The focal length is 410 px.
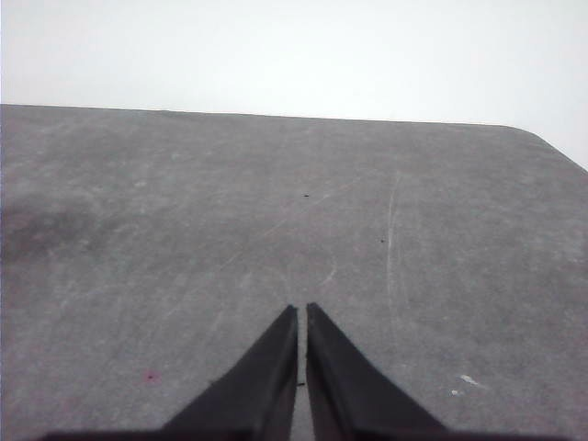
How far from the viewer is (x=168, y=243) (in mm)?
367

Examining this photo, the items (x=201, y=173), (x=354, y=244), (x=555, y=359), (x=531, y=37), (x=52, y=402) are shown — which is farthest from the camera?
(x=531, y=37)

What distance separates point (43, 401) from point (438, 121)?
0.653 m

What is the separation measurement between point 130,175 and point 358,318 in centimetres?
32.5

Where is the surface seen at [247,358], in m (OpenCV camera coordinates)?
(-0.012, 0.030, 0.091)

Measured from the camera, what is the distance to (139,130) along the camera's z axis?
0.610 m

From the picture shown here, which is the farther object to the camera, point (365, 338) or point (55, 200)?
point (55, 200)

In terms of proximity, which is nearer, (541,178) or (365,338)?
(365,338)

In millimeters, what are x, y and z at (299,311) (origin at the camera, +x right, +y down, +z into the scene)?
(-2, 66, 296)

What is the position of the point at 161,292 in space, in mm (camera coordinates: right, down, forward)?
(-105, 55, 311)

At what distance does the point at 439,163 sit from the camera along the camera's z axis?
0.555 meters

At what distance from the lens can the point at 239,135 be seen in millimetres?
613

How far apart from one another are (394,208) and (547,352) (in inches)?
7.96

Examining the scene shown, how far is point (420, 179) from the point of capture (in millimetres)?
505

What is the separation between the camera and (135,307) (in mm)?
297

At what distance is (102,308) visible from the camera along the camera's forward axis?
0.968 ft

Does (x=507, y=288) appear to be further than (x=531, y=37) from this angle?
No

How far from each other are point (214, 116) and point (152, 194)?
0.279 meters

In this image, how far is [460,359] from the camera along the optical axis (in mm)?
270

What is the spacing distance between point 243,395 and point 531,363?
0.258 meters

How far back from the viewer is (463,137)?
650 mm

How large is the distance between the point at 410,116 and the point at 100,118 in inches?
19.49

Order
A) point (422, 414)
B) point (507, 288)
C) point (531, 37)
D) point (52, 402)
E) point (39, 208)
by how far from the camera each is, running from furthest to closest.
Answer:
point (531, 37), point (39, 208), point (507, 288), point (52, 402), point (422, 414)
